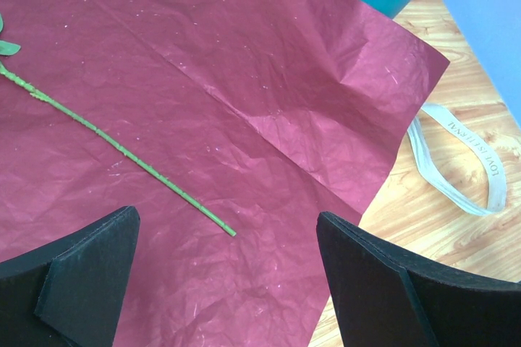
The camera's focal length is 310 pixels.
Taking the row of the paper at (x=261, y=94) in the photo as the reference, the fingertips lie below it.
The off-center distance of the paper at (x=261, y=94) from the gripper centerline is 3.7 centimetres right.
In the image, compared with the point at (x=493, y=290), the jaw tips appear higher.
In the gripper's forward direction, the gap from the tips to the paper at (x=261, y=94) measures 24.1 centimetres.
